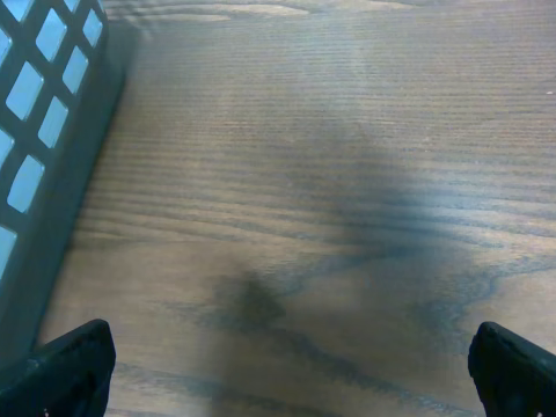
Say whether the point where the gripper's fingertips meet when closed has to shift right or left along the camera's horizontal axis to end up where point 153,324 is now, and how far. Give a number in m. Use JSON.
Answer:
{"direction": "left", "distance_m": 0.063}

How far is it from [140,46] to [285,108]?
128 millimetres

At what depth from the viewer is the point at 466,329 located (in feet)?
0.54

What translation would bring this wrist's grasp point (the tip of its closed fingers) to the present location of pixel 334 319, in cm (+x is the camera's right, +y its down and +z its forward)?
(2.4, 1.8, 7.9)

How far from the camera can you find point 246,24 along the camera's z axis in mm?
272

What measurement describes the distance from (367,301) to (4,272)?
0.16m

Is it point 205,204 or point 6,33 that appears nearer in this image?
point 6,33

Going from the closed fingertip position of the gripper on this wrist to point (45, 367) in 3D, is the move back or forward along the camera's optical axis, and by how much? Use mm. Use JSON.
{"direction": "back", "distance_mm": 19}

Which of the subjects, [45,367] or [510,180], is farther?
[510,180]

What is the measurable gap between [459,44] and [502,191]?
0.11 metres

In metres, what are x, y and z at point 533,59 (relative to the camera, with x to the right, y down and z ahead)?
(0.154, -0.090, 0.221)

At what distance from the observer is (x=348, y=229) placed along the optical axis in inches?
7.55

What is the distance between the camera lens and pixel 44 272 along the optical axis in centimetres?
19.4

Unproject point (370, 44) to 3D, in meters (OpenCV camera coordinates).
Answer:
(0.061, -0.108, 0.246)

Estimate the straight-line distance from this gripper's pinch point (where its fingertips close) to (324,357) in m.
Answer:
0.08

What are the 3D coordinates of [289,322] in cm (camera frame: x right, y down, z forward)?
(0.5, 5.4, 17.7)

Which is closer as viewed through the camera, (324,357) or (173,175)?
(324,357)

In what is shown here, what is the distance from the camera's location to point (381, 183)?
0.656 feet

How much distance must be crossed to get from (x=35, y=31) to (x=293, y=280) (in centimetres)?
16.7

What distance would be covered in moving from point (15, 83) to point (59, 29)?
0.04 metres

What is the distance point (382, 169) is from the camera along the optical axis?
0.20 m

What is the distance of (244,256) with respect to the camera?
194 millimetres

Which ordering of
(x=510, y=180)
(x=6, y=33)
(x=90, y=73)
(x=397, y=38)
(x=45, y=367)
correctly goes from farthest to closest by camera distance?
(x=397, y=38) > (x=90, y=73) > (x=510, y=180) > (x=6, y=33) > (x=45, y=367)

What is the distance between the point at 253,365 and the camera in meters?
0.17

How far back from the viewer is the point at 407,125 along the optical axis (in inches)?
8.41

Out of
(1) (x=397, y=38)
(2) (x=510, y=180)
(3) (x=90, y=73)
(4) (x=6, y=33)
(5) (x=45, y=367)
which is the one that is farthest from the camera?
(1) (x=397, y=38)

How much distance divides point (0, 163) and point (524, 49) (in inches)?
11.32
